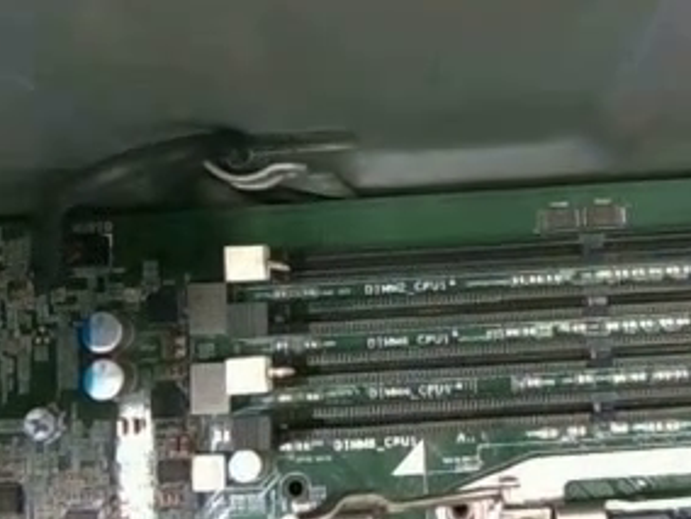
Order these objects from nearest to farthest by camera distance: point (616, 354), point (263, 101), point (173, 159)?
point (263, 101) < point (173, 159) < point (616, 354)

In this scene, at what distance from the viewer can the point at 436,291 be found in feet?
0.63

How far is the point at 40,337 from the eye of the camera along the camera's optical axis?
20.2 centimetres

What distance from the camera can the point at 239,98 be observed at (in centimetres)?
13.6

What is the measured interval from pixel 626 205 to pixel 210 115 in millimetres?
88

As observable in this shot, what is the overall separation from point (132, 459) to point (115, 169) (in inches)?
2.64

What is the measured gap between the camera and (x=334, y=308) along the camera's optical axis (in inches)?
7.55

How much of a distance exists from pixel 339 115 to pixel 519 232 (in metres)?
0.06

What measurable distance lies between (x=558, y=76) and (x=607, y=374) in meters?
0.08

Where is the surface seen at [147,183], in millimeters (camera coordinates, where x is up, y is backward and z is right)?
(14, -182, -36)

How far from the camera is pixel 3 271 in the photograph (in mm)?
204

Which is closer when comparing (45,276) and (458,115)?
(458,115)

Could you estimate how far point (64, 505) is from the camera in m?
0.20

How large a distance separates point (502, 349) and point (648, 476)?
0.04 m

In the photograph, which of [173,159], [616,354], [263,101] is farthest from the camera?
[616,354]

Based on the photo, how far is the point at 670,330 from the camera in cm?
18.4

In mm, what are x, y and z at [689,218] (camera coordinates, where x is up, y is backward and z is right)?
(8, -185, 69)

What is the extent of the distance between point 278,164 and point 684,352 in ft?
0.28

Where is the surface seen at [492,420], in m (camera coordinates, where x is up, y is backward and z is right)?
(-0.032, -0.187, 0.029)

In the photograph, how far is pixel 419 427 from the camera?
0.19 m

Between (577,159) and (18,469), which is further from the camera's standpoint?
(18,469)

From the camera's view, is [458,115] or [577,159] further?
[577,159]

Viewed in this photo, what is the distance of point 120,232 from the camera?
202 mm
